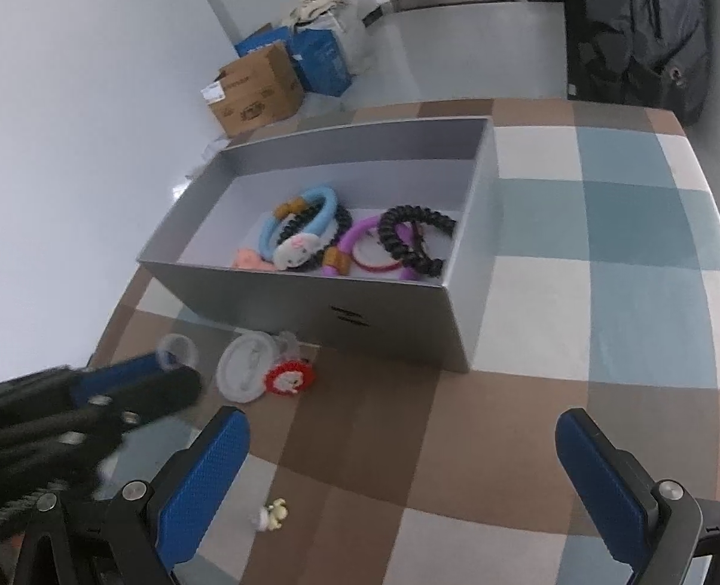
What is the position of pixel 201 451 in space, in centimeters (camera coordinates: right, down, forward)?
(-4.3, 4.1, 8.4)

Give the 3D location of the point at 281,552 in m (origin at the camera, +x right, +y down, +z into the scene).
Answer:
(-0.038, 0.113, 0.130)

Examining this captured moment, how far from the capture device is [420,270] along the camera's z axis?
0.160 metres

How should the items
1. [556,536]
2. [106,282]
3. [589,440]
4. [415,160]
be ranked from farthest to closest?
[106,282], [415,160], [556,536], [589,440]

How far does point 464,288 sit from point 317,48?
1.355 meters

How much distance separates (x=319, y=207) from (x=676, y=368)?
22.1 cm

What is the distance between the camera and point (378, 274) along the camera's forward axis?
0.645 ft

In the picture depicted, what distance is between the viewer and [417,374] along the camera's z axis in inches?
6.21

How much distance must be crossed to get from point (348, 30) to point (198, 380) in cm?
155.3

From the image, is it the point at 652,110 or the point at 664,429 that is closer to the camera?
the point at 664,429

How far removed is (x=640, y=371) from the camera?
118 mm

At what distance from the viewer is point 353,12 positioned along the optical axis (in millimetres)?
1223

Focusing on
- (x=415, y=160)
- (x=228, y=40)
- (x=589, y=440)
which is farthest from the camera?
(x=228, y=40)

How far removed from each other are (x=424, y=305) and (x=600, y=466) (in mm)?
70

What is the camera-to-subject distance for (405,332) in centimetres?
13.6

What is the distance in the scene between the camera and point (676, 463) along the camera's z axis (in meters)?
0.091

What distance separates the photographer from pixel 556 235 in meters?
0.170

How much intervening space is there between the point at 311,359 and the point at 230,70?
3.991 feet

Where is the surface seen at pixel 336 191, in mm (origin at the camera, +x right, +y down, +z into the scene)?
(-16, -64, 226)

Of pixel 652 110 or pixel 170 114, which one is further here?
pixel 170 114

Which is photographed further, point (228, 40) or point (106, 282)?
point (228, 40)

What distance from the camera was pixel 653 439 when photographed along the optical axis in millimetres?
101

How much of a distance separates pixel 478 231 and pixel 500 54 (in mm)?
1491
